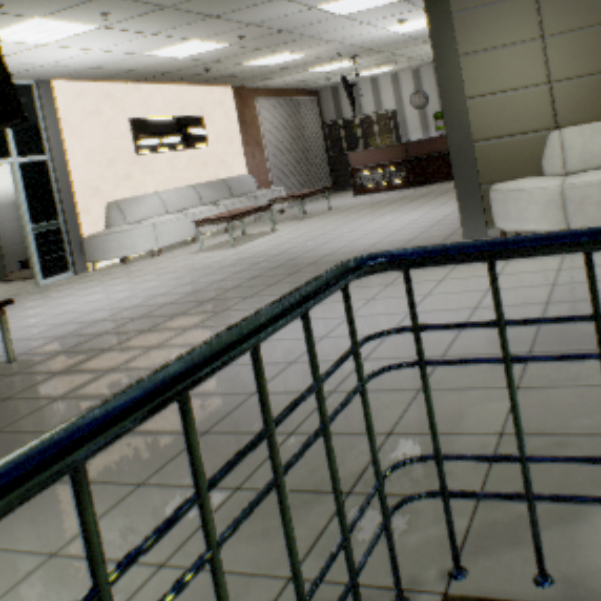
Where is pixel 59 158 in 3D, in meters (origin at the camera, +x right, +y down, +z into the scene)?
(-4.00, -2.43, 11.27)

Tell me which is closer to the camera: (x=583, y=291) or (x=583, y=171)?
(x=583, y=291)

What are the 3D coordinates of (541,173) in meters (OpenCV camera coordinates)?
(2.69, -1.43, 7.19)

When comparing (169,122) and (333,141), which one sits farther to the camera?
(333,141)

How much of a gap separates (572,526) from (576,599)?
336 millimetres

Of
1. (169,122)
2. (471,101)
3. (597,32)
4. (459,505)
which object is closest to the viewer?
(459,505)

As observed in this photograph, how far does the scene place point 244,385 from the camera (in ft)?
13.8

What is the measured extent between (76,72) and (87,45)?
2146 mm

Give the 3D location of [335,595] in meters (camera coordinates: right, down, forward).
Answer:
(0.11, 0.85, 2.17)

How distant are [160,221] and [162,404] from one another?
11.4 m

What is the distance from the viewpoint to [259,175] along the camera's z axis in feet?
56.0

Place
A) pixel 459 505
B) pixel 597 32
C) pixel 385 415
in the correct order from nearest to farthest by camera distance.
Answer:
pixel 459 505 < pixel 385 415 < pixel 597 32

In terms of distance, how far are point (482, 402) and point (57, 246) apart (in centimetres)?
953

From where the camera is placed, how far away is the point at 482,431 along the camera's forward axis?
298cm

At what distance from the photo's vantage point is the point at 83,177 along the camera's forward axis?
11760 mm

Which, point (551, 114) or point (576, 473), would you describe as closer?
point (576, 473)

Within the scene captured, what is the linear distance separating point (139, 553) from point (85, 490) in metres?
0.16

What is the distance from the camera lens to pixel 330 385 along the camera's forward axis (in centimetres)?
391

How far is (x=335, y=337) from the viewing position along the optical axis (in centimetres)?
485

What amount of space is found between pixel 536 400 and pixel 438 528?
3.46 feet

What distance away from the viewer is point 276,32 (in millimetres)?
10093

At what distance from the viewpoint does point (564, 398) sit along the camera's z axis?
10.3 ft

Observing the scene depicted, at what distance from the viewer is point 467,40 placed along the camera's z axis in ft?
23.3
